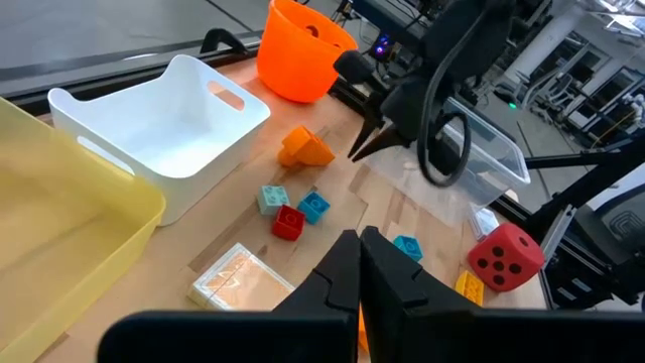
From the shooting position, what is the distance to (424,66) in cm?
33.5

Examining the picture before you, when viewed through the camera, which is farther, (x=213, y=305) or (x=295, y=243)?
(x=295, y=243)

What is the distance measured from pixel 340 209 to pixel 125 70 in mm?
346

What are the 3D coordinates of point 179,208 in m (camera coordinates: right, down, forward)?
(-0.141, 0.022, 0.315)

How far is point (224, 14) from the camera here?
124.80 inches

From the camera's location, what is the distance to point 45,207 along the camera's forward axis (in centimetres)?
28.1

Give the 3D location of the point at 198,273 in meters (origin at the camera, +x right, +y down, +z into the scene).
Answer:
(-0.121, 0.084, 0.309)

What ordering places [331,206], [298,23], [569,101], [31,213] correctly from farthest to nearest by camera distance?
[569,101] > [298,23] > [331,206] > [31,213]

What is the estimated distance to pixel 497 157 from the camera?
0.617 meters

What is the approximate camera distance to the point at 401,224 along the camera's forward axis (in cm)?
52.6

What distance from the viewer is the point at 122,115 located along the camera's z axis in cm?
35.9

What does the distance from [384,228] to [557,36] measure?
544.8 cm

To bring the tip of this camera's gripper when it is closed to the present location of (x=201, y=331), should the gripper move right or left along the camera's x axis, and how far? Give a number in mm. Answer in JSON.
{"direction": "left", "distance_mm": 24}

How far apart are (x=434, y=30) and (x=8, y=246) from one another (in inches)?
15.57

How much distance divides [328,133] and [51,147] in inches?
16.61

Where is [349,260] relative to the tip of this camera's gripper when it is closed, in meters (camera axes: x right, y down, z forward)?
(-0.004, -0.001, -0.029)

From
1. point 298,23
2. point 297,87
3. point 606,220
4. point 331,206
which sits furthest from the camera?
point 606,220

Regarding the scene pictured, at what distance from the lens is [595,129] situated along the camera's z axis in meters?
4.650

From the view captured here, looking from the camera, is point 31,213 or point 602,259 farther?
point 602,259

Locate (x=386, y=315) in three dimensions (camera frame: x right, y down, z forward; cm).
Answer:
(1.3, 2.8, 6.9)

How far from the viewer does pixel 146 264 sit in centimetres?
29.0

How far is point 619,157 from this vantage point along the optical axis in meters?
0.620

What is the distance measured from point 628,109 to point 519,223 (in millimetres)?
5279

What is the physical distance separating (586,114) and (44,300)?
6.051 metres

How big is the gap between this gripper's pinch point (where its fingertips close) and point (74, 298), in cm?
20.8

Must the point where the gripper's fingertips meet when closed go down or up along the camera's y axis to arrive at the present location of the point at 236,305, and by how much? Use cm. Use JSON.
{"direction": "down", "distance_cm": 8.6}
